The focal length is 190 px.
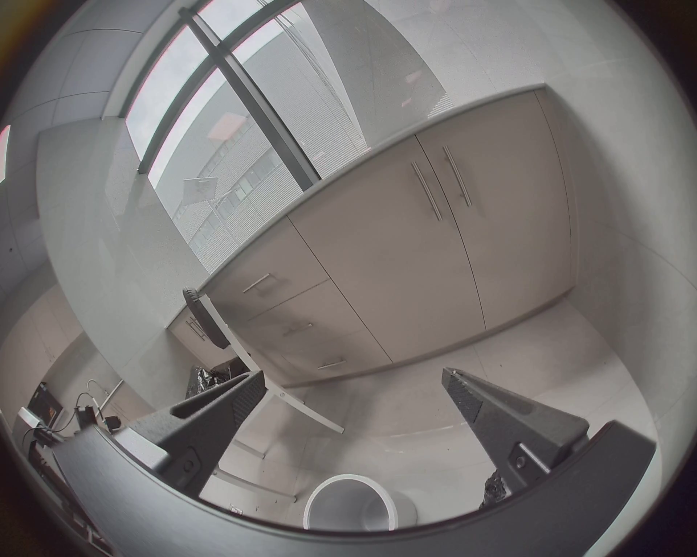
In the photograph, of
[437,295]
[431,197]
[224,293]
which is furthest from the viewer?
[224,293]

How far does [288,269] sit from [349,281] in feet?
0.622

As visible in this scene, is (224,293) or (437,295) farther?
(224,293)

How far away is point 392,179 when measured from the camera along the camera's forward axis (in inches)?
15.71

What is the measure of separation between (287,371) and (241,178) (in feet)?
3.442

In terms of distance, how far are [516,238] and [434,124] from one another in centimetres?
36.6

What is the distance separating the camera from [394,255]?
49.0 centimetres

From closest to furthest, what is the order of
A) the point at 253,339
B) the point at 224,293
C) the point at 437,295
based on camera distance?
the point at 437,295
the point at 224,293
the point at 253,339

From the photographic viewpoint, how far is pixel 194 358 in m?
1.002

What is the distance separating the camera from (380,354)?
0.692m

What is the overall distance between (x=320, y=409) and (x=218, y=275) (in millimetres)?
772

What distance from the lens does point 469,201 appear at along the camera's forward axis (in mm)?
382

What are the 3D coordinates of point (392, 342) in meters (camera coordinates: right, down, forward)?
(0.162, 0.234, 0.649)

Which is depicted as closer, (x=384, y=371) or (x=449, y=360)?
(x=449, y=360)

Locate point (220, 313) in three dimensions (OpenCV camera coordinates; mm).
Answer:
(-563, 156, 722)

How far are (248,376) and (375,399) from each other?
812 millimetres

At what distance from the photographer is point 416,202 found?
0.415m

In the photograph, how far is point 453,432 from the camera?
0.444 meters

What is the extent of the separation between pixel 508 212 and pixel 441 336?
1.466 ft

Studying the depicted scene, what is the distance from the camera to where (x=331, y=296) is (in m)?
0.586

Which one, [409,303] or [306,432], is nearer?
[409,303]

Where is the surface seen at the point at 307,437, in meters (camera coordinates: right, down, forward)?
(-0.186, 0.736, 0.696)

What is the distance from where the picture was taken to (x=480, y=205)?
0.385 meters
